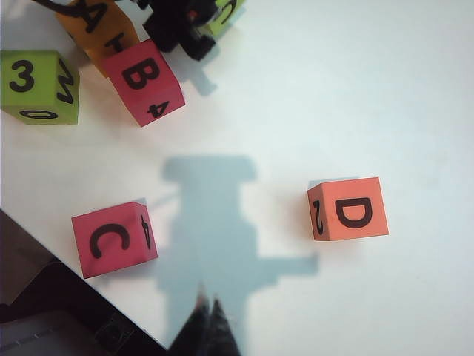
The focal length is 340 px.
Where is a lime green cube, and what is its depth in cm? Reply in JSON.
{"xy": [223, 21], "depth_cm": 35.4}
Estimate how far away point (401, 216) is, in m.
0.343
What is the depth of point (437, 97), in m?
0.366
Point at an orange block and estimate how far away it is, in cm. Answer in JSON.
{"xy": [346, 208], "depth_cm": 28.9}
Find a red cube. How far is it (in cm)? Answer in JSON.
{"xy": [145, 83], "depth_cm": 30.0}
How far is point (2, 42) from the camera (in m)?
0.349
